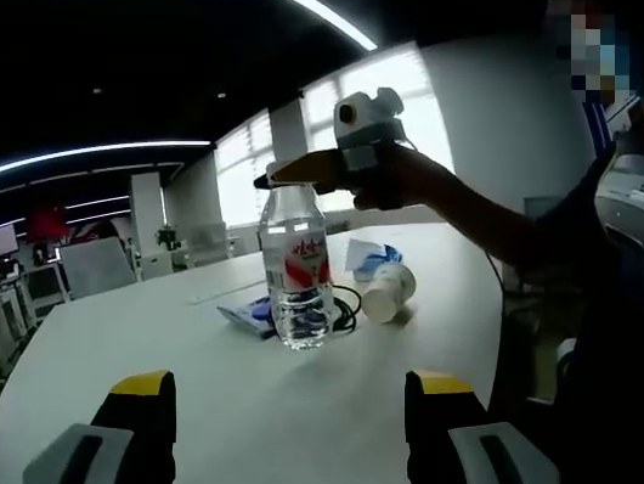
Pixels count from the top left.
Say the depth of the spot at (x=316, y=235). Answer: 221 mm
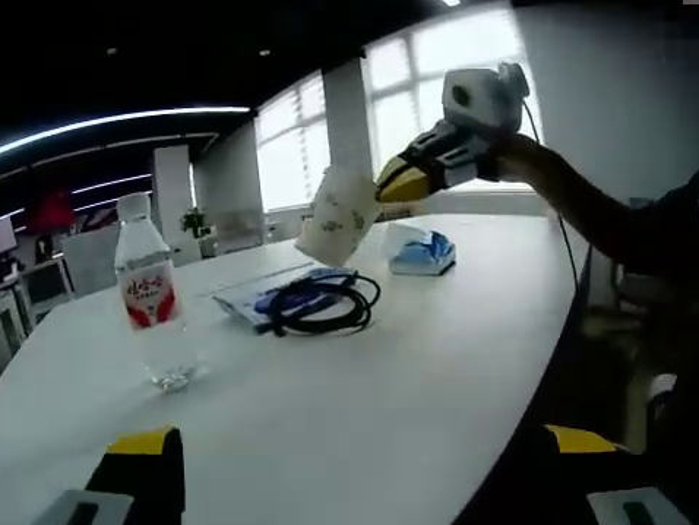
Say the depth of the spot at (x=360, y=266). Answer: 648 mm
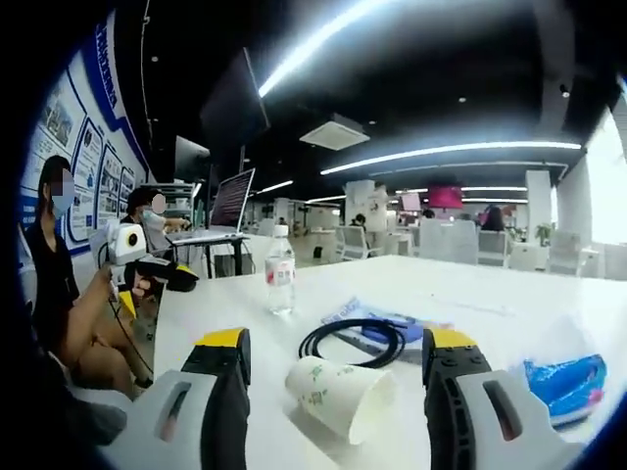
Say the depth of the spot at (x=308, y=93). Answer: 2458 mm
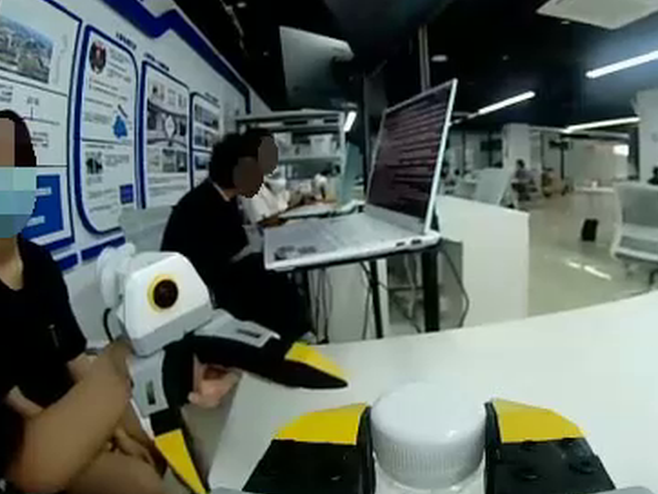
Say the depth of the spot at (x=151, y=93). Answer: 2440 mm
